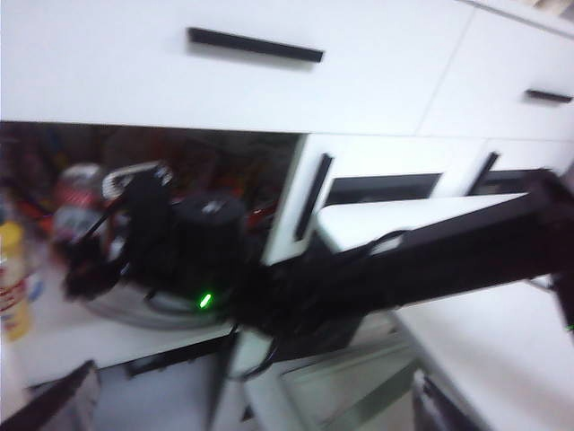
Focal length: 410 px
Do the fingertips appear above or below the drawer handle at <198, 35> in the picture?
below
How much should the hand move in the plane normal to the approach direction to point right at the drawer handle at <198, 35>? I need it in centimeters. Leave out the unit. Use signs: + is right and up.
(-7.9, 4.4)
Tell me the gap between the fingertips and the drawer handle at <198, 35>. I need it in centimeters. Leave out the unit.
34.3
